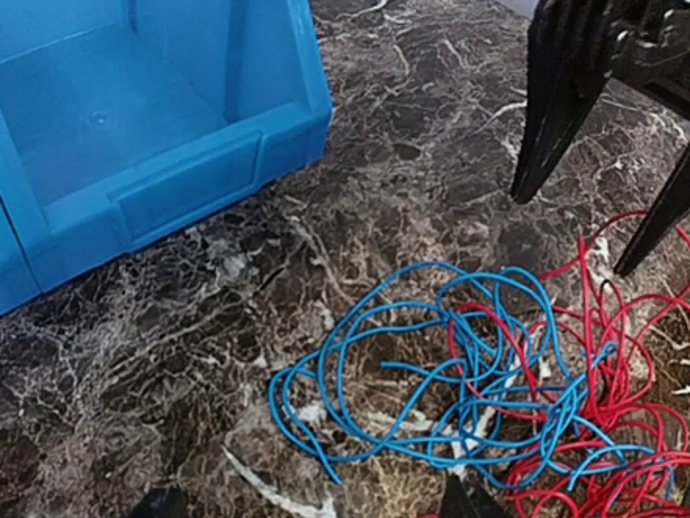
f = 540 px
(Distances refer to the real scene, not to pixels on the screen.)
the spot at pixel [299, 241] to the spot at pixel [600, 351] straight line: 16 cm
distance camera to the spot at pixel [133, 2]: 33 cm
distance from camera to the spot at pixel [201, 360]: 22 cm
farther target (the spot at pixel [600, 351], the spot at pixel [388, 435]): The spot at pixel [600, 351]
